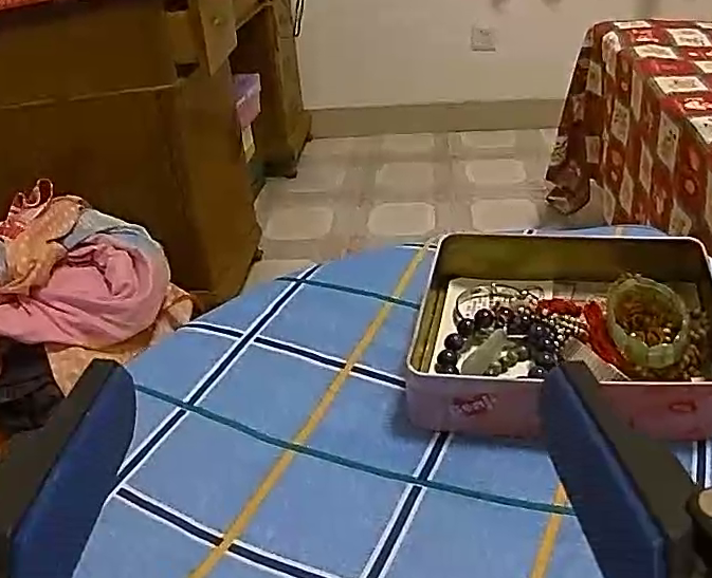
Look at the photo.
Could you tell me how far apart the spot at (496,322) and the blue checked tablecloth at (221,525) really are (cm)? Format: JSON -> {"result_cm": 22.2}
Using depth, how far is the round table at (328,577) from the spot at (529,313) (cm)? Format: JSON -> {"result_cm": 22.4}
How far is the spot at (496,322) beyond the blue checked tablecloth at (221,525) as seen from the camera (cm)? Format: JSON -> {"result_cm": 10.3}
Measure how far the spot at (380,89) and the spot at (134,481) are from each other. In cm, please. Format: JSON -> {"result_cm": 210.8}
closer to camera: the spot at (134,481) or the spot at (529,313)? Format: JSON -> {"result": "spot at (134,481)"}
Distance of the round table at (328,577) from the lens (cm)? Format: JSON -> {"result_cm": 30.6}
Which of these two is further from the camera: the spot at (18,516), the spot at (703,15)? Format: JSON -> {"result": "spot at (703,15)"}
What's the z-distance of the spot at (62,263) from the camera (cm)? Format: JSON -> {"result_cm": 117.1}
